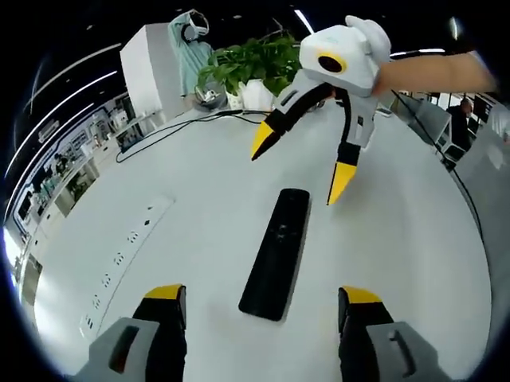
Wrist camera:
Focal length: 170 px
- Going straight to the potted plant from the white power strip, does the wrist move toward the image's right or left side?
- right
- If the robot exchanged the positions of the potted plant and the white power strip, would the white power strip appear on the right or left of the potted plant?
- right
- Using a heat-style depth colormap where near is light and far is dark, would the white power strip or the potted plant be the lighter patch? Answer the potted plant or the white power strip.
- the white power strip
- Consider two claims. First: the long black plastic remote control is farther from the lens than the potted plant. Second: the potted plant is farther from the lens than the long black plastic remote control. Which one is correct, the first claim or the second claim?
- the second claim
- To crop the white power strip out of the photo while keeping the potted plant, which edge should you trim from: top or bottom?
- bottom
